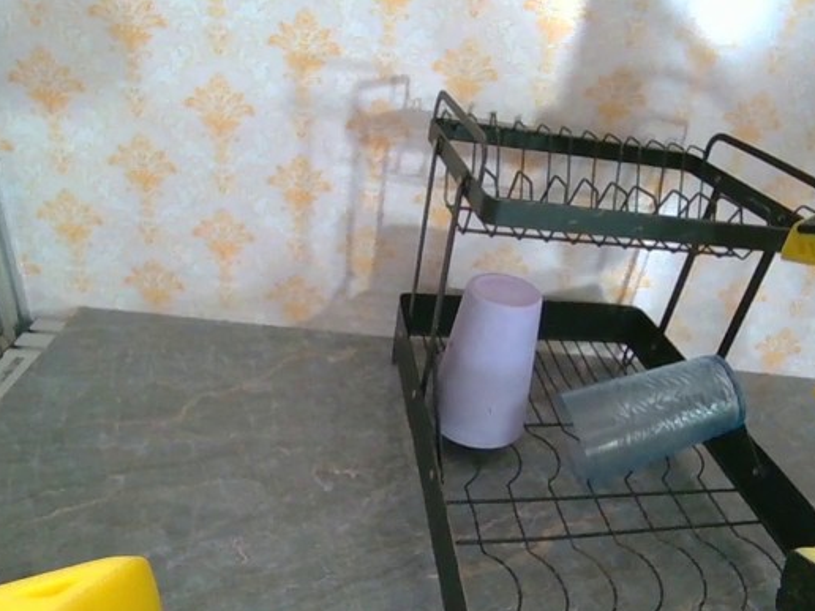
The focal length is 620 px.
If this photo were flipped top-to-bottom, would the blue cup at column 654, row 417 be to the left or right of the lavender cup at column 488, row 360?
right
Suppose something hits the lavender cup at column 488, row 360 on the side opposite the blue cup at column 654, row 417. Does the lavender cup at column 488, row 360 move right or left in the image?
right
